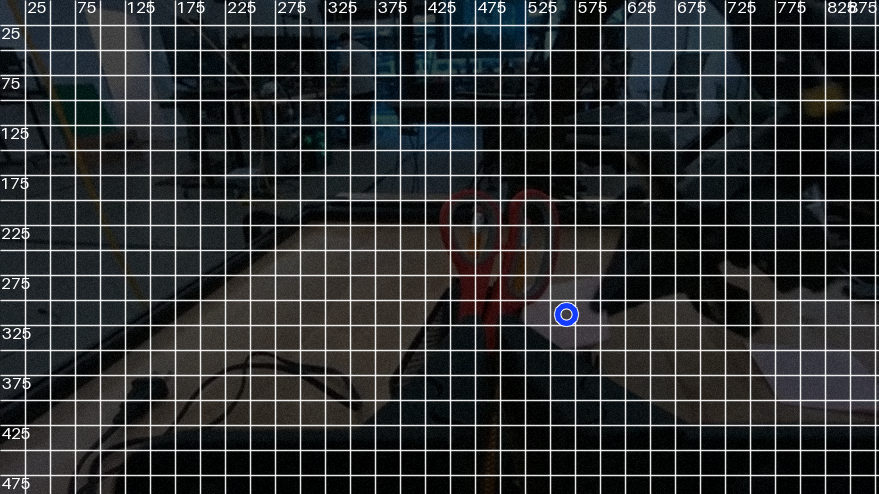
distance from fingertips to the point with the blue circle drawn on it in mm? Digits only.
239

